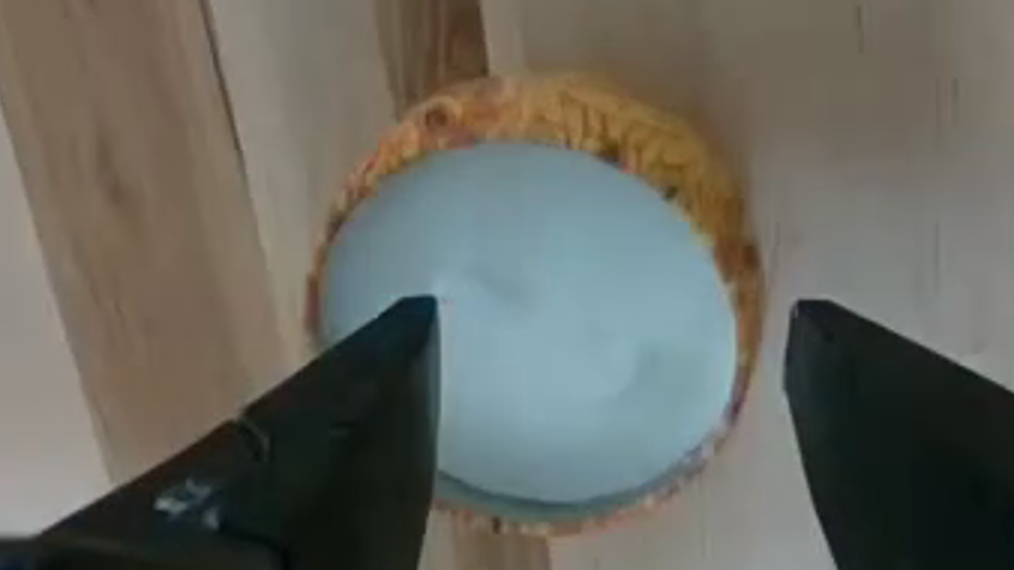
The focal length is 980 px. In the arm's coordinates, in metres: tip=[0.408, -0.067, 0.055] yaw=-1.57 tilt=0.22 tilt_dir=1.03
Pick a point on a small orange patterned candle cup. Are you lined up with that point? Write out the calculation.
Small orange patterned candle cup: pixel (538, 295)
Where the gripper would land: (627, 329)
Gap right in the image: about -0.011 m
Gap up in the image: about 0.004 m
Image right, in the arm's axes = (cos(yaw), sin(yaw)) = (cos(-1.57), sin(-1.57)) = (0.001, -1.000)
Image up, in the arm's axes = (-sin(yaw), cos(yaw)) = (1.000, 0.001)
Move = gap right * image right + gap up * image up = -0.011 * (0.001, -1.000) + 0.004 * (1.000, 0.001) = (0.004, 0.011) m
Target = tip + move = (0.408, -0.067) + (0.004, 0.011) = (0.412, -0.056) m
Length of the move = sqrt(0.004^2 + 0.011^2) = 0.012 m
Lined up (within 0.02 m)? 0.012 < 0.02, so yes
